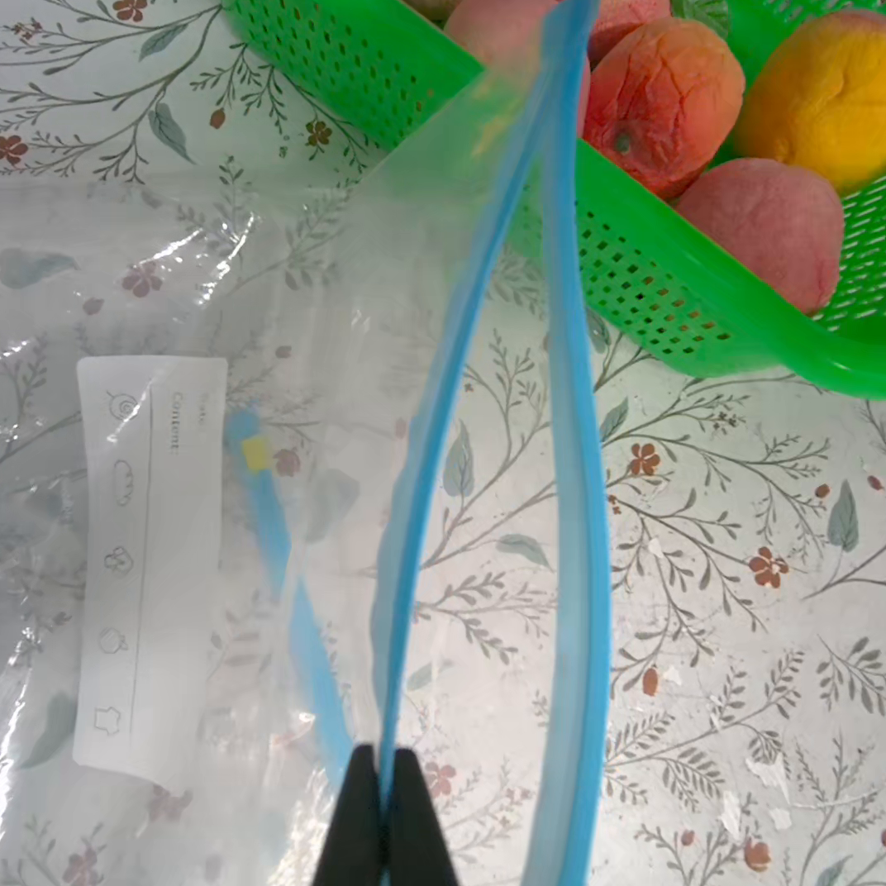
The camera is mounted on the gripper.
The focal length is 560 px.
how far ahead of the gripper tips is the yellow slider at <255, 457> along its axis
approx. 14.8 cm
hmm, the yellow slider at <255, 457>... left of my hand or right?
left
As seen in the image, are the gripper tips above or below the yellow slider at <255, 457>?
below
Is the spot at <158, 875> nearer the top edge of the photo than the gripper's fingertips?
no
